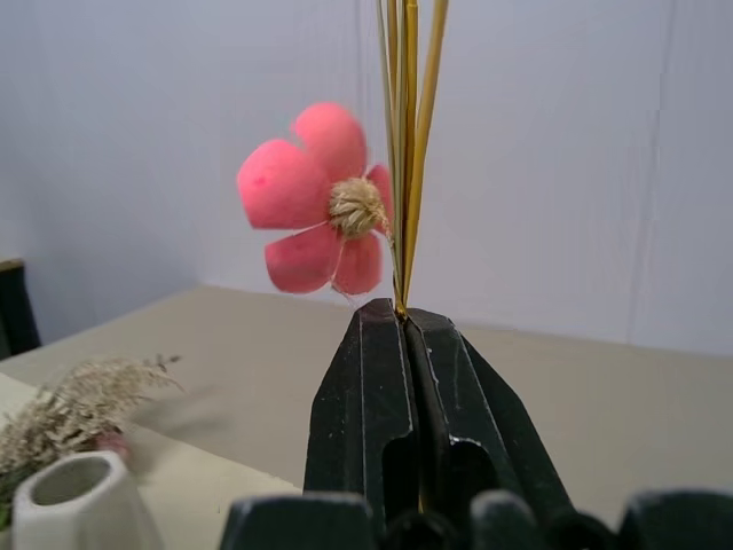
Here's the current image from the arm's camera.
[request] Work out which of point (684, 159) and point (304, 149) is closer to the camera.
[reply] Point (304, 149).
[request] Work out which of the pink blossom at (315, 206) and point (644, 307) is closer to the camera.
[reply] The pink blossom at (315, 206).
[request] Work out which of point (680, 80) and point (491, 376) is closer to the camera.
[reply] Point (491, 376).
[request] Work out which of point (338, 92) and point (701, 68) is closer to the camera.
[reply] Point (701, 68).
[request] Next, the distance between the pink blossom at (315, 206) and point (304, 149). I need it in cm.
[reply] 1.4 centimeters.
